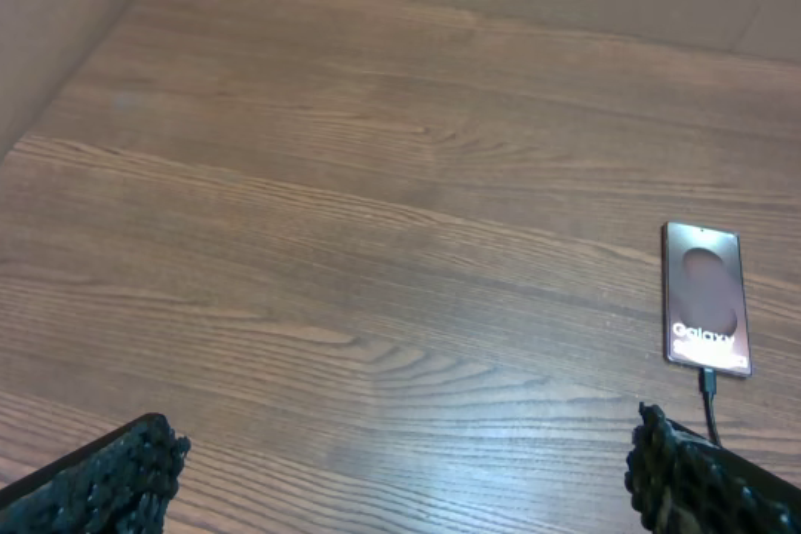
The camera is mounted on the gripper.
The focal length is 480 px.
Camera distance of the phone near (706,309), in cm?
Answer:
I'd say 47.8 centimeters.
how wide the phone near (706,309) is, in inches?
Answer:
About 3.2 inches across.
